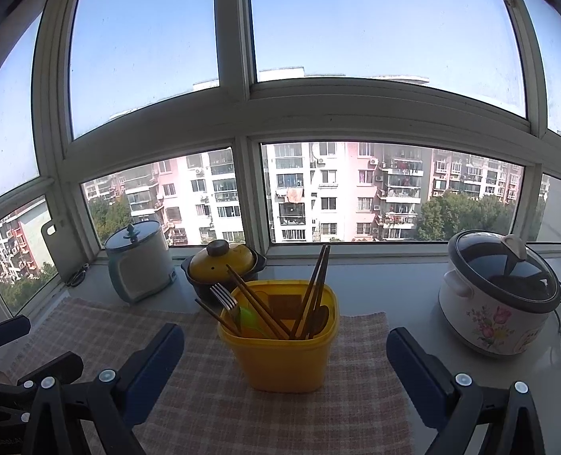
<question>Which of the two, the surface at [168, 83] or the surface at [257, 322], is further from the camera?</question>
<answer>surface at [168, 83]</answer>
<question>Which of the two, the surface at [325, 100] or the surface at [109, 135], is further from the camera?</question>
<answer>surface at [109, 135]</answer>
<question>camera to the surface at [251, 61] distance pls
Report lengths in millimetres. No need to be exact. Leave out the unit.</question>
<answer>492</answer>
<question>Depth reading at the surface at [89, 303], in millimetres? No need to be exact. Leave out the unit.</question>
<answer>514</answer>
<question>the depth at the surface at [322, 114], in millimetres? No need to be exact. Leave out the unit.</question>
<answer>474</answer>
